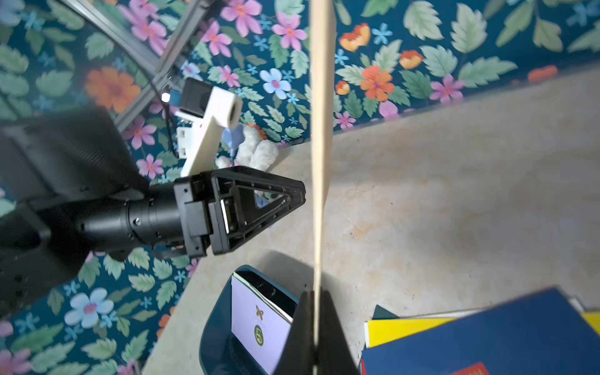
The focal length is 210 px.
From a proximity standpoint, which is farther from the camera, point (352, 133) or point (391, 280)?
point (352, 133)

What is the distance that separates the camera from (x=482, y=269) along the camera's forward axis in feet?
0.817

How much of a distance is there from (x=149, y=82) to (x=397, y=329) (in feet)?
2.864

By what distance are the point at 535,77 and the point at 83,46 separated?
3.292 ft

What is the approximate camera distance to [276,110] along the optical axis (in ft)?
2.133

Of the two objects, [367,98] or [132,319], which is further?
[132,319]

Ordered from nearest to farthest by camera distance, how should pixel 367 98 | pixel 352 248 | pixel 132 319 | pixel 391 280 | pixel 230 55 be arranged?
1. pixel 391 280
2. pixel 352 248
3. pixel 367 98
4. pixel 230 55
5. pixel 132 319

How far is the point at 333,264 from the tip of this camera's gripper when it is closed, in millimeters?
299

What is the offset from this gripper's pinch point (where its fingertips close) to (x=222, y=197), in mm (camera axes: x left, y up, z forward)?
(69, 40, 73)

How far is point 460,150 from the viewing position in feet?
1.121

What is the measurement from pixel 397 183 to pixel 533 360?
247 millimetres

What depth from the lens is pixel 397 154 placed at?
41.7 centimetres

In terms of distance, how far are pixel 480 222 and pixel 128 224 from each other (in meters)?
0.384

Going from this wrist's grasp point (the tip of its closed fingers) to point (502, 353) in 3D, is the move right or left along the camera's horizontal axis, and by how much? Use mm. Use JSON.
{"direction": "right", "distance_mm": 191}

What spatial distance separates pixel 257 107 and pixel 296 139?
158mm

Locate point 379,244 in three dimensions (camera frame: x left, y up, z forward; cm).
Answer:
(-11.8, -9.3, 34.4)

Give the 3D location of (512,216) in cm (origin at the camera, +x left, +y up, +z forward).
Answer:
(-25.0, -3.9, 25.7)

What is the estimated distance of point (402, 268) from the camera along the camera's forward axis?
30.3 cm

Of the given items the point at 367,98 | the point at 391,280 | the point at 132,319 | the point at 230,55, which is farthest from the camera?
the point at 132,319

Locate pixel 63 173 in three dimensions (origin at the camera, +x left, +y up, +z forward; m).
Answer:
(0.166, 0.006, 0.142)

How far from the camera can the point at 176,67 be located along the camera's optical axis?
642 mm

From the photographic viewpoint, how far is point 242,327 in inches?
15.22

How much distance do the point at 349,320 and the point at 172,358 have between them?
1.688 feet

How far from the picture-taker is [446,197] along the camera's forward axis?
1.038 feet

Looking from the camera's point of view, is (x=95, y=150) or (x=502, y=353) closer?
(x=95, y=150)

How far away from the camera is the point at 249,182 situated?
0.608ft

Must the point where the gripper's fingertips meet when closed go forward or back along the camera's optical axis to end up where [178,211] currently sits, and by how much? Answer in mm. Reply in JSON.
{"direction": "forward", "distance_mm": 70}
